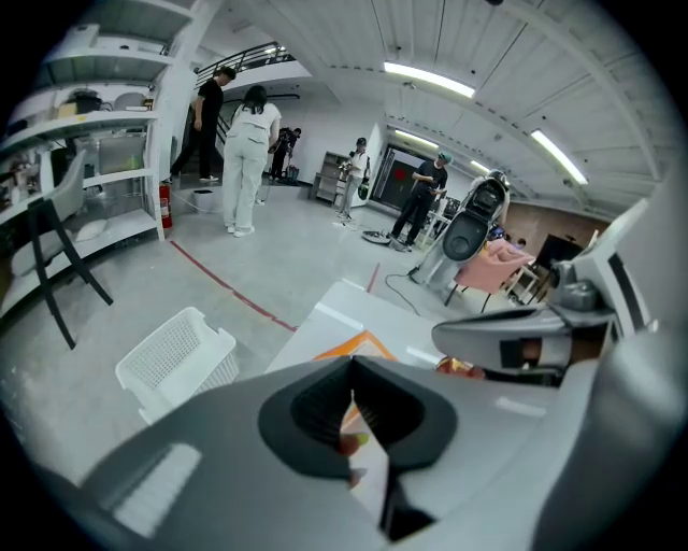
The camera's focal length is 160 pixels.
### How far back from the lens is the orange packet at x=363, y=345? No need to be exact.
Roughly 23 cm.

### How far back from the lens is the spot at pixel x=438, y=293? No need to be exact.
Roughly 162 cm.

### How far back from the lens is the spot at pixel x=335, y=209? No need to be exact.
Roughly 356 cm.

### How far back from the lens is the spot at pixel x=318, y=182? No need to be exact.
Roughly 372 cm.

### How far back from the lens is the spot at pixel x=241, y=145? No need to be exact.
Roughly 97 cm.

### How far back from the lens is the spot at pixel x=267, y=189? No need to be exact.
Roughly 247 cm.

